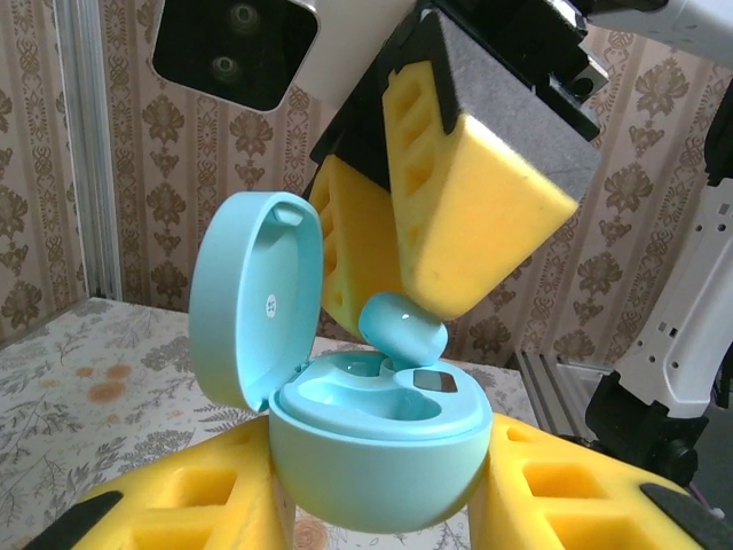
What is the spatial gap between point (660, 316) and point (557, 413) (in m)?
0.267

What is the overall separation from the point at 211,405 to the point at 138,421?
0.259ft

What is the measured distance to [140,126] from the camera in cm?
69.3

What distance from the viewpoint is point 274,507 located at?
0.067 meters

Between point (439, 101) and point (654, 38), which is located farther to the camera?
point (654, 38)

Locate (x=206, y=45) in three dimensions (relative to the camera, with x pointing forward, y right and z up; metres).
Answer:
(0.131, -0.049, 0.068)

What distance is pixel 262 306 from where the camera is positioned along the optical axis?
0.315 ft

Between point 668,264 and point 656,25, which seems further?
point 668,264

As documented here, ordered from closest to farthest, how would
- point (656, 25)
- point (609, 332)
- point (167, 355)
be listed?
point (656, 25), point (167, 355), point (609, 332)

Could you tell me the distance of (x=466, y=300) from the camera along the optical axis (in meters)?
0.095

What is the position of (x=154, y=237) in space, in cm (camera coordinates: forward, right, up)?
(75.9, -37.0, 6.5)

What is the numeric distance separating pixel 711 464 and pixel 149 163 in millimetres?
898

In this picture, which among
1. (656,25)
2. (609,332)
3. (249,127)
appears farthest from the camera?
(609,332)

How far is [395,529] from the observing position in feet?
0.211

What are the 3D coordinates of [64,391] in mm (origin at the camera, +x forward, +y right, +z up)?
(518, -359, -136)

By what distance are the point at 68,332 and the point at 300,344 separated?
0.668 metres

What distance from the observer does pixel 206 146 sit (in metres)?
0.692

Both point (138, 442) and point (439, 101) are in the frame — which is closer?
point (439, 101)

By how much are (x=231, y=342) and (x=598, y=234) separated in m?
0.711

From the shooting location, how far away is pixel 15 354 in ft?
1.868

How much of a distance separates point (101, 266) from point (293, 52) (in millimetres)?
766

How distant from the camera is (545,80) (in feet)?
0.427

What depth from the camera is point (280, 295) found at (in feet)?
0.339
